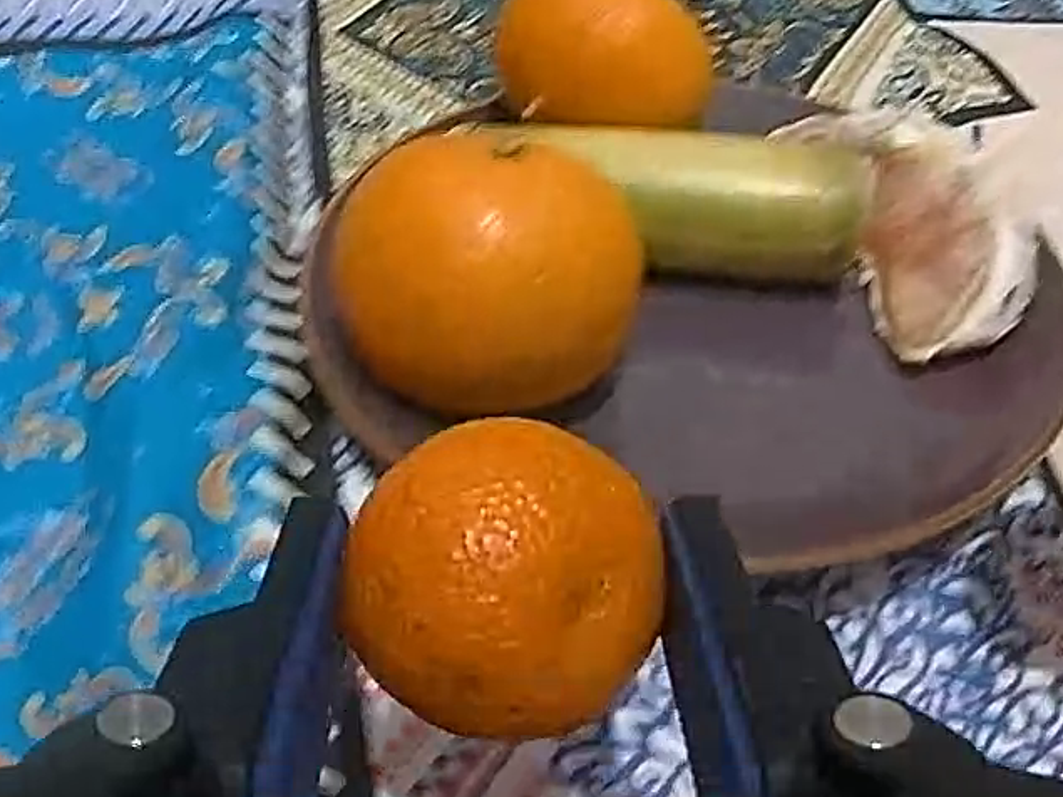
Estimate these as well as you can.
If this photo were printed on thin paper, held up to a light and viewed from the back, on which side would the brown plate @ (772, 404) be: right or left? Left
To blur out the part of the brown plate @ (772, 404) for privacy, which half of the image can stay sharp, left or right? Left
